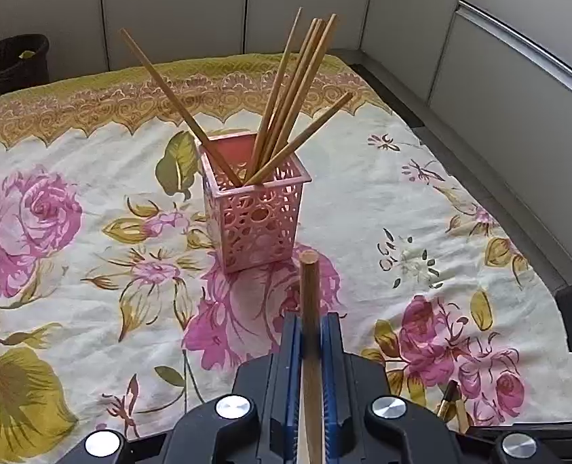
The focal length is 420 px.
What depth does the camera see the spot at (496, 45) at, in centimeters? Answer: 77.5
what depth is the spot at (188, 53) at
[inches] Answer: 43.7
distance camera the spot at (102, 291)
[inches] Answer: 13.8
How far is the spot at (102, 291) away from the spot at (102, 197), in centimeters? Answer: 12.2
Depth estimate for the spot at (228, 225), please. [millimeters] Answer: 333
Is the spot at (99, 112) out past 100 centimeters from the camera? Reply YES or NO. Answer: NO
